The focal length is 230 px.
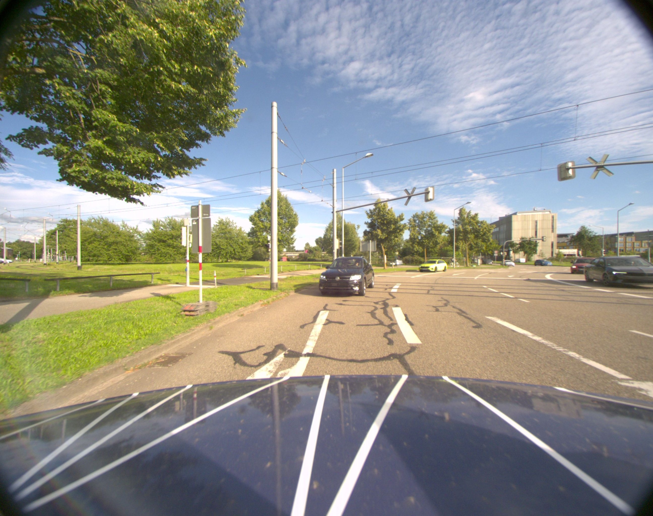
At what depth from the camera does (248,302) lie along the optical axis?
321 inches

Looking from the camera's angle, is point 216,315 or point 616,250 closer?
point 216,315

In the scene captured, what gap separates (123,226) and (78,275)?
87.2ft

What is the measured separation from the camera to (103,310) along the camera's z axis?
7.66 m

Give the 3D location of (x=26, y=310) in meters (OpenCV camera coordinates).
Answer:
(-9.76, 1.60, 7.42)

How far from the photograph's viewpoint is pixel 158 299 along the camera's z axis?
9.28 m

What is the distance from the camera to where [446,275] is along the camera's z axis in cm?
2129

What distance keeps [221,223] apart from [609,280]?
175 feet

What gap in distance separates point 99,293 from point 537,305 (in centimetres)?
1791

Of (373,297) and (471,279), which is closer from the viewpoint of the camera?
(373,297)

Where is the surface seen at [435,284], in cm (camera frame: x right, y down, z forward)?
(669, 147, 1418)

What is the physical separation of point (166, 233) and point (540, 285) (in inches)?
2075

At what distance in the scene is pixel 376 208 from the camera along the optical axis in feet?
95.7

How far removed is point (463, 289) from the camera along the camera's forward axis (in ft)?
38.8

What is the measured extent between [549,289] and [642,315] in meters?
5.59

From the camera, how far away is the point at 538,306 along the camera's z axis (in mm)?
7458

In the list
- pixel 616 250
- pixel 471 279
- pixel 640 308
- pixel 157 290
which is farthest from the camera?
pixel 616 250

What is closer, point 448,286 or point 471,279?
point 448,286

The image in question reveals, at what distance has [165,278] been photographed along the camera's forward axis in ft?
62.3

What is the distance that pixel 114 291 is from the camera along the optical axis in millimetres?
11447

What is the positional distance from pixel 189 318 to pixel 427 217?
37174mm

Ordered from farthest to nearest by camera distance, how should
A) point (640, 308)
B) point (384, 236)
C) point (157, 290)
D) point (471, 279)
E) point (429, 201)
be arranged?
1. point (384, 236)
2. point (471, 279)
3. point (429, 201)
4. point (157, 290)
5. point (640, 308)

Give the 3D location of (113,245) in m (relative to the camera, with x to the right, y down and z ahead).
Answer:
(-37.62, -2.68, 40.26)
